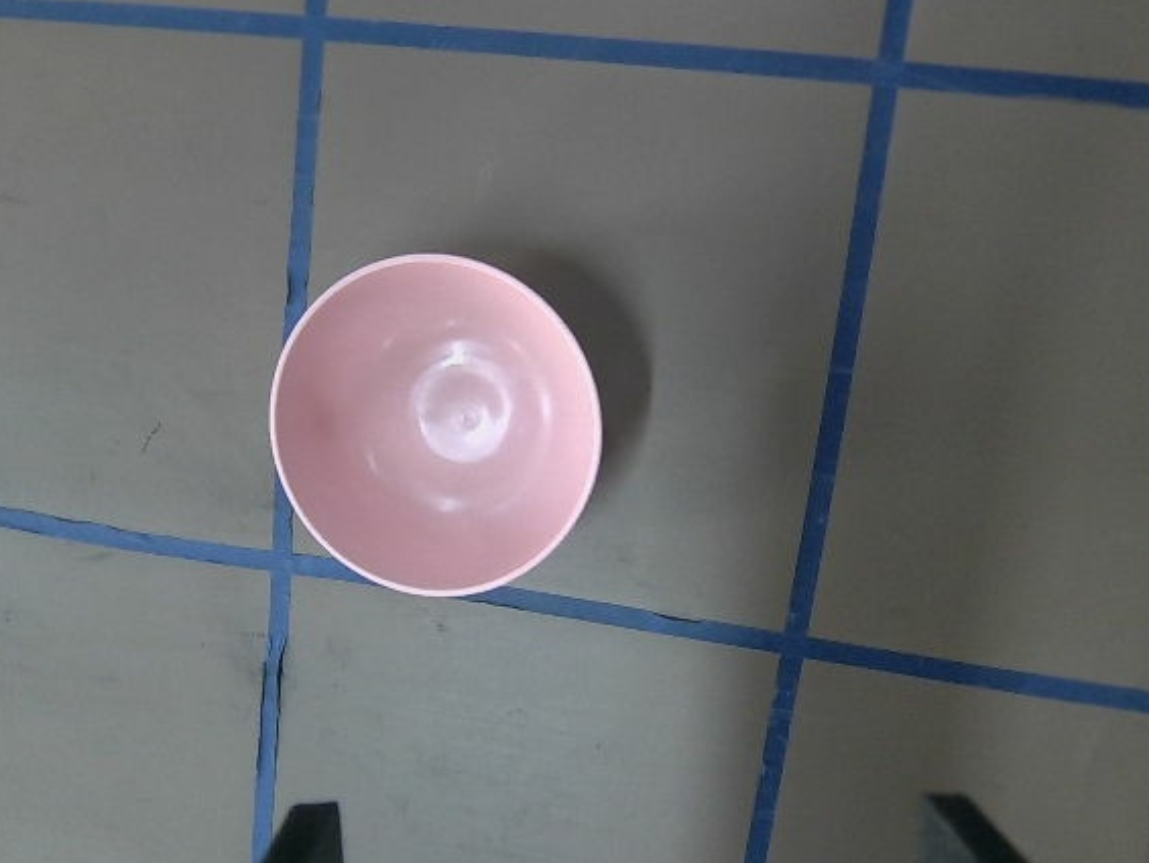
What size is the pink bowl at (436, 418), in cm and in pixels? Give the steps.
Actual size ≈ 13.5 cm
Edges: (436, 255), (436, 595)
Apparent size = 595 - 255 = 340 px
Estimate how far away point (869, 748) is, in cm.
41.9
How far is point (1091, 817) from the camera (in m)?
0.407
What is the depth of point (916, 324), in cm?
38.6
